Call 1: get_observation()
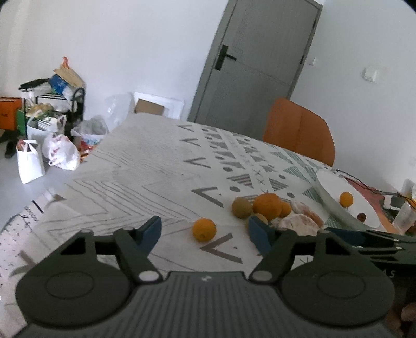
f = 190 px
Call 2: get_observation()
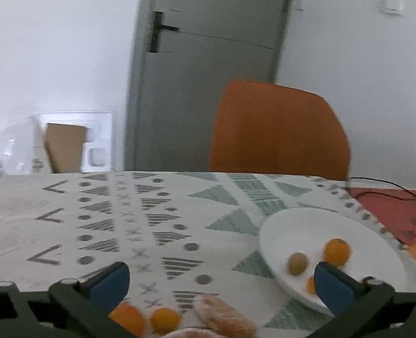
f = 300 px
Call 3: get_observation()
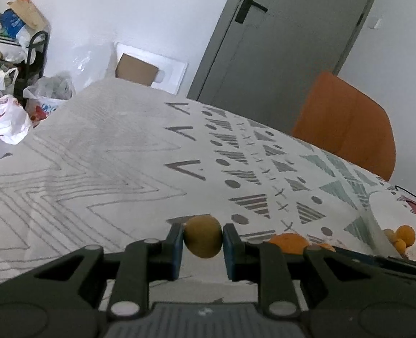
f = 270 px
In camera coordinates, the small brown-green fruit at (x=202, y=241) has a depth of 0.13 m.
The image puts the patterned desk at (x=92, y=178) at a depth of 0.21 m.
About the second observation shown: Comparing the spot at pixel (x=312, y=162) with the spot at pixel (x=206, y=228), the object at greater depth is the spot at pixel (x=312, y=162).
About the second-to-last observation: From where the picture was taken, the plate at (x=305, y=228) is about 0.38 m away.
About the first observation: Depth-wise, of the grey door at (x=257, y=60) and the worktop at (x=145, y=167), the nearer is the worktop.
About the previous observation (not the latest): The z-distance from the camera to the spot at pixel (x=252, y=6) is 1.52 m.
